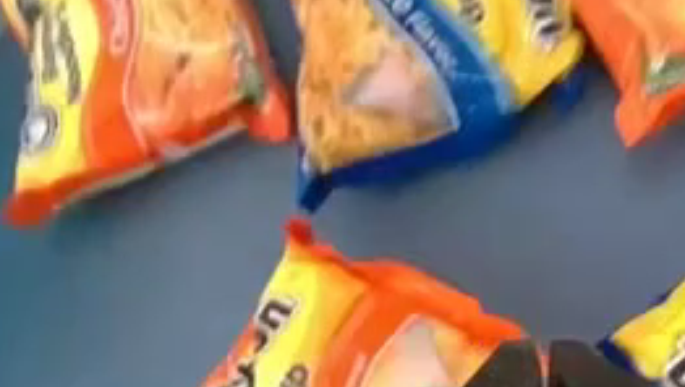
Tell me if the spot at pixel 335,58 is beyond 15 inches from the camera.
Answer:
No
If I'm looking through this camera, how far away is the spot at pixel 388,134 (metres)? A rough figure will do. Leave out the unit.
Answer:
0.28
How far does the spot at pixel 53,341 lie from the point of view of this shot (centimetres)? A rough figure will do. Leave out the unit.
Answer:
35
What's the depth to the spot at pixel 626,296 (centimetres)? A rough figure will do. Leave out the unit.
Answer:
25
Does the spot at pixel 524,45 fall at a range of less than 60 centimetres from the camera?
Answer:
Yes
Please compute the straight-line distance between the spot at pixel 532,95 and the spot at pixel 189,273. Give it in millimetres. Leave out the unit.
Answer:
147
